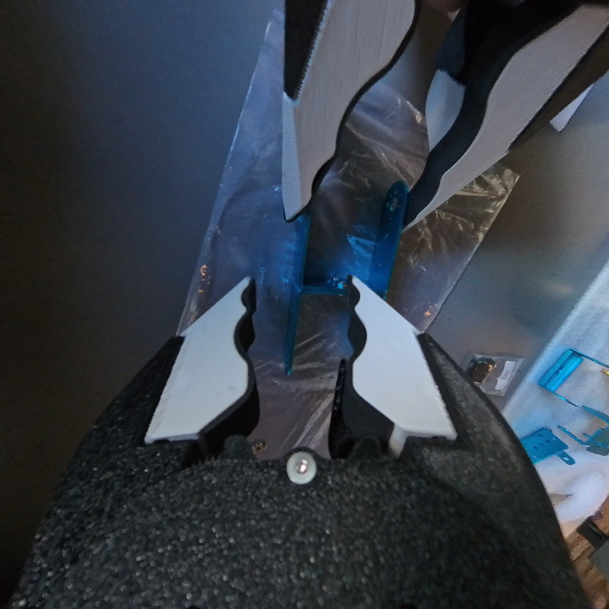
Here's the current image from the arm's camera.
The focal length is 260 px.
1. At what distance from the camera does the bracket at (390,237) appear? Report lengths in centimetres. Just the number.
15.4
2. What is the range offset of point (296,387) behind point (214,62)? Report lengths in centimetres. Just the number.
7.9
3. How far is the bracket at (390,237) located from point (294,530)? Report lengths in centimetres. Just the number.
14.6
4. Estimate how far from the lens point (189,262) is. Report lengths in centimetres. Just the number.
15.5
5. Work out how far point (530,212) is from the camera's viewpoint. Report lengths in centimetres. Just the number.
18.4
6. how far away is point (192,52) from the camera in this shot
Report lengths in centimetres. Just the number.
12.1
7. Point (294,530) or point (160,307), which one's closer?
point (294,530)
